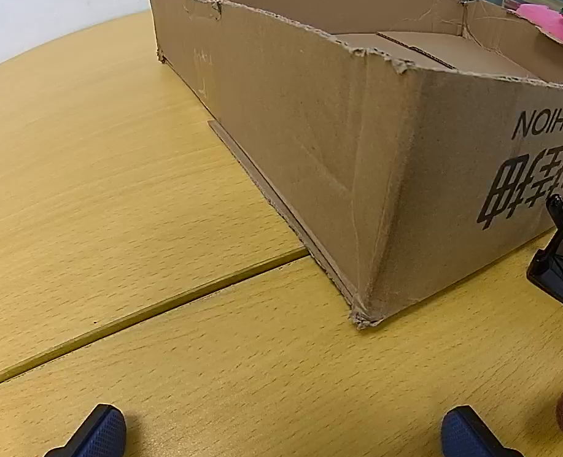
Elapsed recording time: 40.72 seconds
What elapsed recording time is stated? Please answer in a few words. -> 40.72 seconds
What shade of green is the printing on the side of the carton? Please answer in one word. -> Black
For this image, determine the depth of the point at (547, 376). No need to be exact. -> Its depth is about 11 centimetres.
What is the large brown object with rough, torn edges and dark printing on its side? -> A cardboard box
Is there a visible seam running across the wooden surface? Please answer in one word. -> Yes
